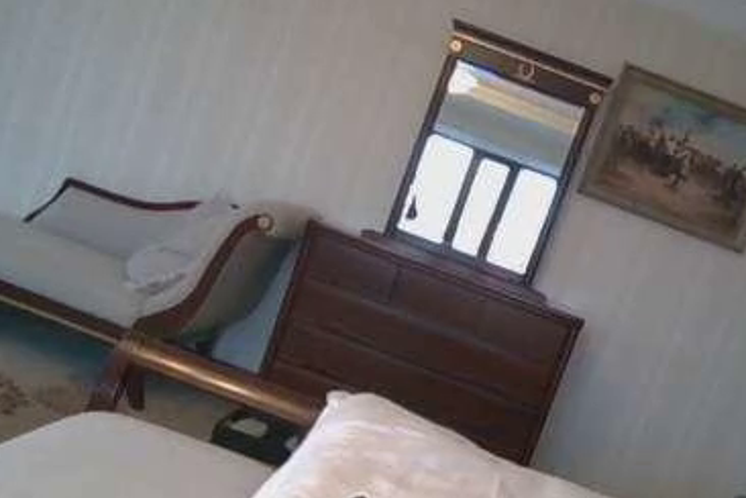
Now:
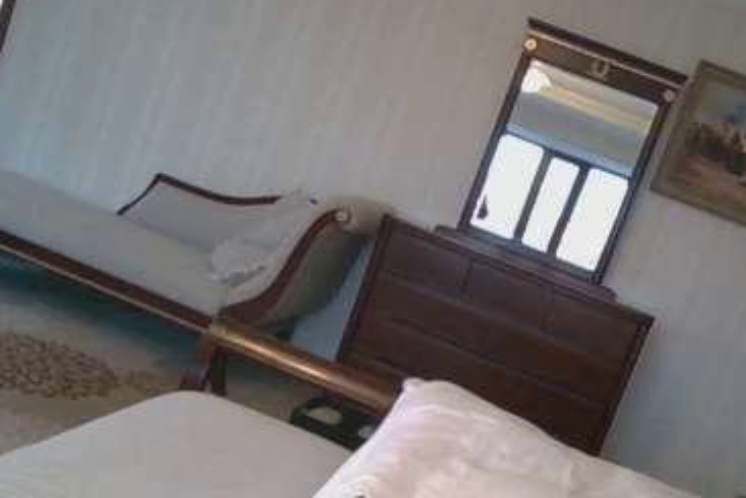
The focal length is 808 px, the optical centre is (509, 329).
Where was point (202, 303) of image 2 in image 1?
[117, 313]
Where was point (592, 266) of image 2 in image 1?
[522, 269]
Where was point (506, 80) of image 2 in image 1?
[432, 81]
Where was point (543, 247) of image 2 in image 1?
[473, 251]
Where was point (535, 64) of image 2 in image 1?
[460, 65]
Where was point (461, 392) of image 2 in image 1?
[388, 405]
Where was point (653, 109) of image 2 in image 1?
[580, 111]
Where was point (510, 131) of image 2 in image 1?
[437, 132]
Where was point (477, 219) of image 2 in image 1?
[405, 223]
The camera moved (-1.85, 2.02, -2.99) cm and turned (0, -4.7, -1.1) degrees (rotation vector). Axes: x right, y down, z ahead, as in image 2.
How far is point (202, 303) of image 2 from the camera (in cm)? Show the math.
Match in image 1: (117, 313)
Lens distortion: small
With the camera's turn undone = (117, 313) rotated by (0, 4.7, 1.1) degrees = (196, 307)
Disparity in x = 196 - 202 = -6 px, too small to triangulate
Depth by eye: about 305.7 cm
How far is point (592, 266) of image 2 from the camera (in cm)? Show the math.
Match in image 1: (522, 269)
Lens distortion: small
With the camera's turn undone = (522, 269) rotated by (0, 4.7, 1.1) degrees = (590, 270)
Disparity in y = 270 - 266 = 4 px, too small to triangulate
Depth by eye: about 364.8 cm
